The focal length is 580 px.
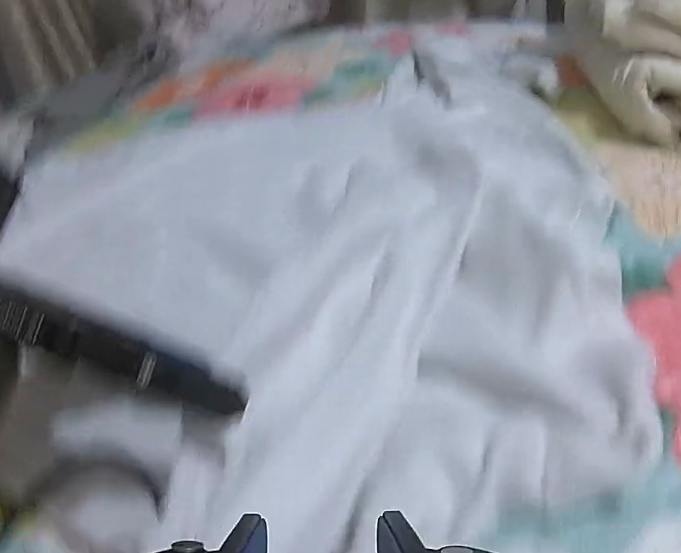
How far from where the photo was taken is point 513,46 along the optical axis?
74.1 centimetres

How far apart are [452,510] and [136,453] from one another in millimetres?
159

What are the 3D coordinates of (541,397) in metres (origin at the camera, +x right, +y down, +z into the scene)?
(0.091, 0.052, 0.250)

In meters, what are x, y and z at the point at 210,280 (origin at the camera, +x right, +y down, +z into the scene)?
(-0.087, 0.001, 0.393)

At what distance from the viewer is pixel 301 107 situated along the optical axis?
641mm

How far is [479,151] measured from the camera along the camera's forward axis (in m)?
0.449

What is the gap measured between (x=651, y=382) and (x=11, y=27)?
61.03 inches

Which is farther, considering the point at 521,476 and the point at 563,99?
the point at 563,99

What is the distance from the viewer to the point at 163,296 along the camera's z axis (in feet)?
1.280

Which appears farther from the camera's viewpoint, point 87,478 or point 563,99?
point 563,99

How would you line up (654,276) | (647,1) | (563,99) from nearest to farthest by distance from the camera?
(654,276), (647,1), (563,99)

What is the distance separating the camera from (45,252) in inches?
18.94

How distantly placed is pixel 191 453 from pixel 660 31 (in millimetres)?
477

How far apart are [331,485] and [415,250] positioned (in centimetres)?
17.6

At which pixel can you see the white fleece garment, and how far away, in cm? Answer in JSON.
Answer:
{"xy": [369, 256], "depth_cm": 37.1}

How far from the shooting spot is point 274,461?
254 millimetres

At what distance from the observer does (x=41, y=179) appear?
0.652m

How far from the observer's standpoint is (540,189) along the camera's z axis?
0.401 metres
